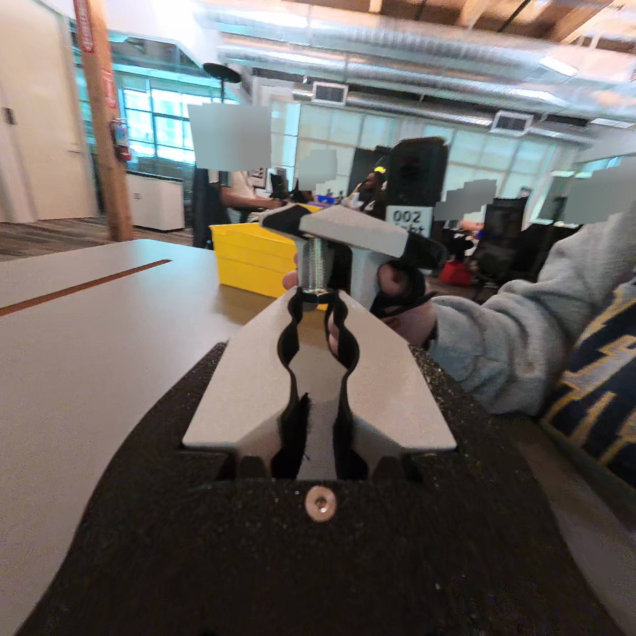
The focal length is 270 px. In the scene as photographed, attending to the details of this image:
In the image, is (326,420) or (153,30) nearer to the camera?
(326,420)

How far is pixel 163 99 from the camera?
469.0cm

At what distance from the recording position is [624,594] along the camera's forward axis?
0.15m

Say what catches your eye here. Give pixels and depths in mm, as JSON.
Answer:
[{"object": "yellow bin", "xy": [251, 261], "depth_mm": 454}, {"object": "shank", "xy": [315, 264], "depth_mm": 133}, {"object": "grey table", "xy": [103, 344], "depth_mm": 281}]

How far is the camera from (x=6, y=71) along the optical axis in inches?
113.32

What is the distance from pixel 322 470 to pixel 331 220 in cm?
16.6

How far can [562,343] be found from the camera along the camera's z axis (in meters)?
0.27

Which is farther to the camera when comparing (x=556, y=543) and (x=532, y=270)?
(x=532, y=270)

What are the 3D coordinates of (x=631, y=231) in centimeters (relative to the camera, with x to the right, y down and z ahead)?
(28.2, -7.8, 24.0)

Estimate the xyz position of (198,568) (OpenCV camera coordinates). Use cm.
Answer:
(-1.9, 3.9, 4.2)

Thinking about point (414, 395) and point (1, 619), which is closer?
point (414, 395)

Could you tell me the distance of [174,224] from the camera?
165.89 inches

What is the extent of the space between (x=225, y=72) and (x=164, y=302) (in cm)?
360.6

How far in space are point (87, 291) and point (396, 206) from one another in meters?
0.43

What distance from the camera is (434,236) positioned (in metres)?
0.24

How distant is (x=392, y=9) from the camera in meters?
3.75

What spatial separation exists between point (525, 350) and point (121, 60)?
655.9 cm

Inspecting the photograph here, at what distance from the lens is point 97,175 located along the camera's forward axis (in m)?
4.25
